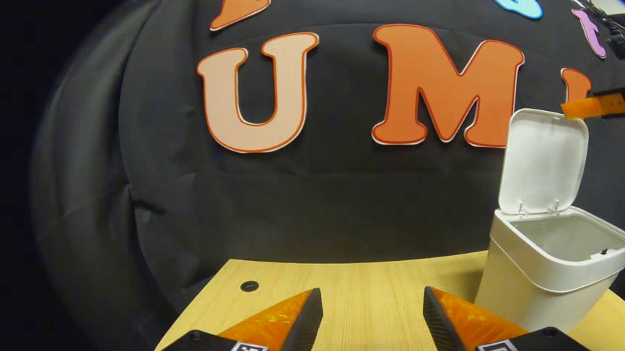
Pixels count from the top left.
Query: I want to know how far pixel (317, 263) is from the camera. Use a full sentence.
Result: Along the camera's viewing axis, pixel (317, 263) is 62.8 centimeters out.
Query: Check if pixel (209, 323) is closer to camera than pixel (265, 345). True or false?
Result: False.
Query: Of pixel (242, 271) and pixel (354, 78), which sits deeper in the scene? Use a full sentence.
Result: Between pixel (242, 271) and pixel (354, 78), the object deeper in the scene is pixel (242, 271).
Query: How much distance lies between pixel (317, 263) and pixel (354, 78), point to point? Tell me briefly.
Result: Straight-line distance, pixel (317, 263) to pixel (354, 78): 55.5 centimeters.
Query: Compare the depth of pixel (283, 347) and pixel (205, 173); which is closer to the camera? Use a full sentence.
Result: Between pixel (283, 347) and pixel (205, 173), the one closer to the camera is pixel (283, 347).
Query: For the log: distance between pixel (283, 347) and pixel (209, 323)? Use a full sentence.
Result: distance from pixel (283, 347) to pixel (209, 323) is roughly 52.7 centimeters
